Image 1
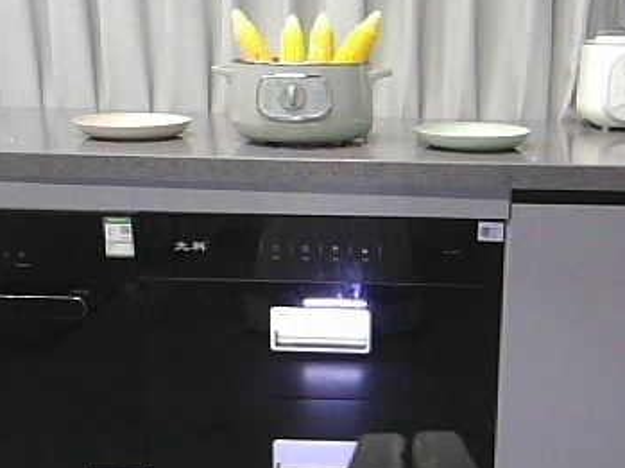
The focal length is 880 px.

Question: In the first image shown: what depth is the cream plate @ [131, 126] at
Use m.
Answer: 1.54 m.

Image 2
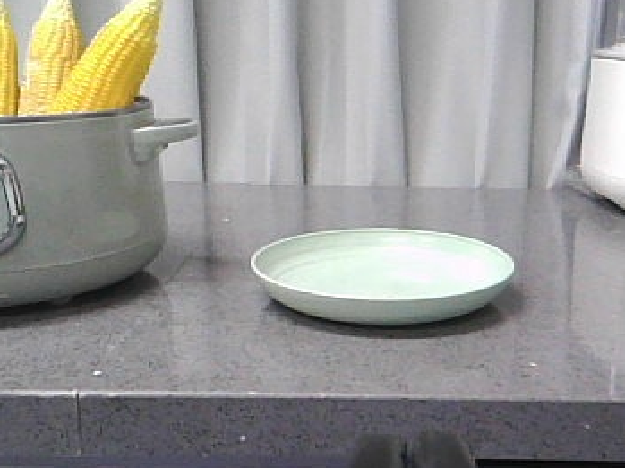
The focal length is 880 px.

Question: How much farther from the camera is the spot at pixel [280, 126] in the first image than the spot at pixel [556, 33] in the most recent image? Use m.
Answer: 0.39 m.

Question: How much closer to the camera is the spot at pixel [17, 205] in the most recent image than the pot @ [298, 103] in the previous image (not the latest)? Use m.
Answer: 0.84 m.

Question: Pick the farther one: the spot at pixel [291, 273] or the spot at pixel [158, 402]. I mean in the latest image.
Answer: The spot at pixel [291, 273].

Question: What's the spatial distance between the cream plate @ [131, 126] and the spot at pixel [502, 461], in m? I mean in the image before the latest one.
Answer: 0.84 m.

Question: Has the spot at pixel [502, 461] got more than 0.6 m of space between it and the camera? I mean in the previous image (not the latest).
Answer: Yes.

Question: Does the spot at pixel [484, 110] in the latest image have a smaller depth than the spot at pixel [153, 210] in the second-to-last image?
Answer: Yes.

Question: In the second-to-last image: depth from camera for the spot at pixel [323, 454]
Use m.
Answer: 1.51 m.

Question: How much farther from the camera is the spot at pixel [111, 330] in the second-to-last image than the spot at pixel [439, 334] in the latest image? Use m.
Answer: 0.90 m.

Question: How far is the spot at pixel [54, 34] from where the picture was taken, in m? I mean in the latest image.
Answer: 0.76 m.

